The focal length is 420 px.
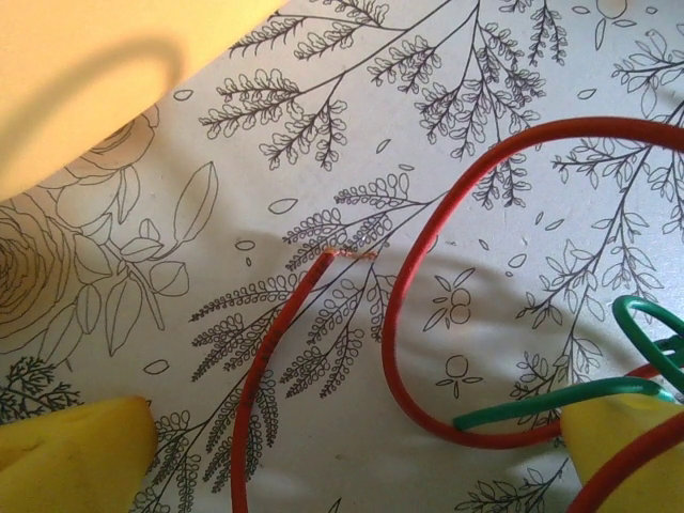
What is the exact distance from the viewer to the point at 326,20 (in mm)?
107

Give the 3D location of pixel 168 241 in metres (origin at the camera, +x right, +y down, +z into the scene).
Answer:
(-0.042, -0.004, 0.098)

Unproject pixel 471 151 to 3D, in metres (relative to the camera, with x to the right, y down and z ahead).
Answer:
(0.033, -0.027, 0.107)

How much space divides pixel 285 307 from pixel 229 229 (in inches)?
0.91

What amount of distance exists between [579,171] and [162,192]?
106 millimetres

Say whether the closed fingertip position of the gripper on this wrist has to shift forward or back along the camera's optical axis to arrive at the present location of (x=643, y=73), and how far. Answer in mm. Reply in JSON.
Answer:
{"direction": "forward", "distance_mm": 20}

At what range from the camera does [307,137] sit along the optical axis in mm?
104

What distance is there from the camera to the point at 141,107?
0.092 metres

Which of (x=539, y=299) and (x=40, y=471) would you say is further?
(x=539, y=299)

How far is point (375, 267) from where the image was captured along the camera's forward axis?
0.102m

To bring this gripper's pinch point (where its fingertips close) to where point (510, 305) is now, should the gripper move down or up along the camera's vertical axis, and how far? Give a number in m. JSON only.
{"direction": "up", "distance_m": 0.022}

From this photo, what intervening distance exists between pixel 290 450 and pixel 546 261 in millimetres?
79

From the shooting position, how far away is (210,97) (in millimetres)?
102

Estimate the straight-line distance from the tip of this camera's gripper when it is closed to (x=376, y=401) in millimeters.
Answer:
8

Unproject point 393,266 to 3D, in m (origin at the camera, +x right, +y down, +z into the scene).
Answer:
(0.012, 0.002, 0.102)

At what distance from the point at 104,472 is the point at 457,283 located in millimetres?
86

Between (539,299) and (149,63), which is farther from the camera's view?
(539,299)

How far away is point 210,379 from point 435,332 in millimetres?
55

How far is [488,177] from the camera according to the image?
0.107 metres

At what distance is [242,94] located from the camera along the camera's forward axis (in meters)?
0.103

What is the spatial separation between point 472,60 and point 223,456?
0.117 m

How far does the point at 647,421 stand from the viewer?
72 millimetres

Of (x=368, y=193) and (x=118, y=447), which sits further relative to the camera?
(x=368, y=193)

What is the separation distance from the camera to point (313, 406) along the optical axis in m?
0.098

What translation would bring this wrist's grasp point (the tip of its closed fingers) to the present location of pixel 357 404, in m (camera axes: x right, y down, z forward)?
(0.001, 0.001, 0.005)
